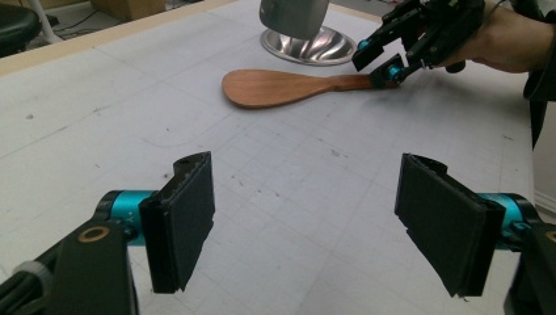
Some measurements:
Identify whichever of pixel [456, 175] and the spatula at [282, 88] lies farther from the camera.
the spatula at [282, 88]
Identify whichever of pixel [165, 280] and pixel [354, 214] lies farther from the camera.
pixel [354, 214]
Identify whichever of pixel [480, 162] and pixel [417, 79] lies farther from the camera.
pixel [417, 79]
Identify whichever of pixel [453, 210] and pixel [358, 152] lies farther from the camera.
pixel [358, 152]
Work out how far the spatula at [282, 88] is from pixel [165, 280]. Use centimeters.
~27.3 centimeters
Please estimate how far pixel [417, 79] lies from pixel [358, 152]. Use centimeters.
~19.4 centimeters
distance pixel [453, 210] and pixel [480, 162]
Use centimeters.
~24.7 centimeters
